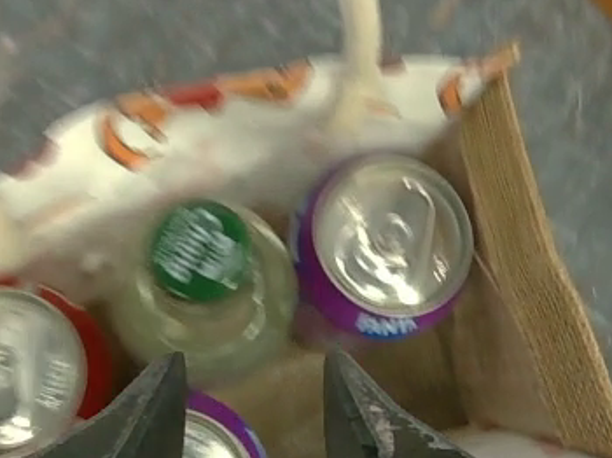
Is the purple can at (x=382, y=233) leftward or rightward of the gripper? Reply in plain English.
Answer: right
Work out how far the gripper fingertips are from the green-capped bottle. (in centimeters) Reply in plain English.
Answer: The green-capped bottle is 2.5 centimeters away.
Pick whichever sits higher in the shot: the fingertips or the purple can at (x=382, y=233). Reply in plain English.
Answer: The purple can at (x=382, y=233) is higher in the shot.
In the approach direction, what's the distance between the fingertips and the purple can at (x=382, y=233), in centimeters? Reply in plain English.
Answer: About 7.7 centimeters, forward only.
